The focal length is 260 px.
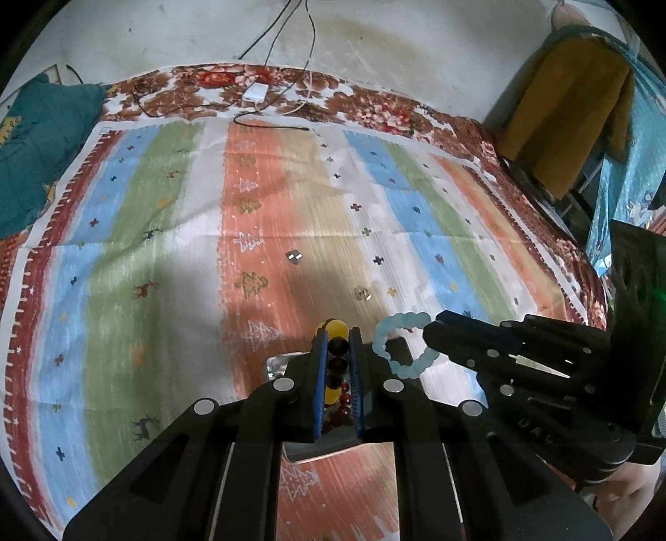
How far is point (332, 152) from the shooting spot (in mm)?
550

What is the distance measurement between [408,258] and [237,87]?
754mm

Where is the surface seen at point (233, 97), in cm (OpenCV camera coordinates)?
(-31.1, -53.2, 58.6)

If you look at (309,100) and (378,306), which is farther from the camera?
(309,100)

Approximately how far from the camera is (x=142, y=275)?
0.829ft

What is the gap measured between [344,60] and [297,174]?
68.9 cm

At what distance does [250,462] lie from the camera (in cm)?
4.4

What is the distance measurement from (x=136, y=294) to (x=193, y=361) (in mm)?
115

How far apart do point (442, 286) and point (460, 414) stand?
1.228ft

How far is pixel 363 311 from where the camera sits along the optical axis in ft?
1.085

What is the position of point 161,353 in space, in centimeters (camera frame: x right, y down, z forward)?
(-18.5, 8.3, 21.4)

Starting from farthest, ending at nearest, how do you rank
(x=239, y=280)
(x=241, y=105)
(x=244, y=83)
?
(x=244, y=83)
(x=241, y=105)
(x=239, y=280)

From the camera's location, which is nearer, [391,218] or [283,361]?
[283,361]

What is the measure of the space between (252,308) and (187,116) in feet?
1.889

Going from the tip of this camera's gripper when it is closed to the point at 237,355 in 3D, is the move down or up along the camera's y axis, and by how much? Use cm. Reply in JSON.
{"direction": "down", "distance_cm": 5.0}

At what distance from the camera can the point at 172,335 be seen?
0.230 meters

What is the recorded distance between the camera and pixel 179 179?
36.1 centimetres

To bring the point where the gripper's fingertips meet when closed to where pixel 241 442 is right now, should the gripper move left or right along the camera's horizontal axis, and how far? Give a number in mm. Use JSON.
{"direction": "left", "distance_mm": 23}

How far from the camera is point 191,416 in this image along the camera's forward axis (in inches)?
2.26

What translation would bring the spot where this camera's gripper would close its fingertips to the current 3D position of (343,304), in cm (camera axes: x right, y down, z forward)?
(0.8, 0.4, 19.8)

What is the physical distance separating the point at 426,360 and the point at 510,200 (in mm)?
1008

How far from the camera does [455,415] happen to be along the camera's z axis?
0.207 ft

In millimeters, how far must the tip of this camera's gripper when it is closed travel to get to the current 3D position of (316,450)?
104

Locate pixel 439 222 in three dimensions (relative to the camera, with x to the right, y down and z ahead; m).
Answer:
(0.220, -0.113, 0.514)

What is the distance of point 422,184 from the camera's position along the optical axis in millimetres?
602

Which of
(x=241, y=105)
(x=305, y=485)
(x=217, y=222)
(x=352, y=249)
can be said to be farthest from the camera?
(x=241, y=105)

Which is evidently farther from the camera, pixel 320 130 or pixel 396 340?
pixel 320 130
